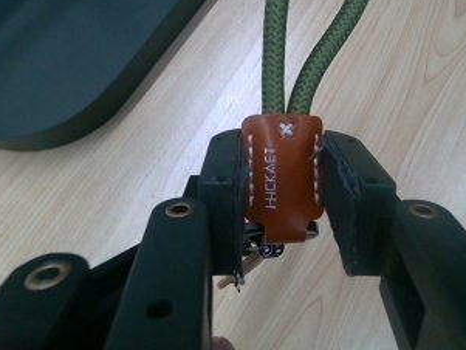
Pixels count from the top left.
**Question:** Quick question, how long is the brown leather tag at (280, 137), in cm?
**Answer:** Around 3.5 cm, longest side.

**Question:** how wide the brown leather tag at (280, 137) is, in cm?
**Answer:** About 2.1 cm, judging by the image.

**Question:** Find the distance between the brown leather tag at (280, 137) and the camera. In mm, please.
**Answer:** About 90 mm from the camera.

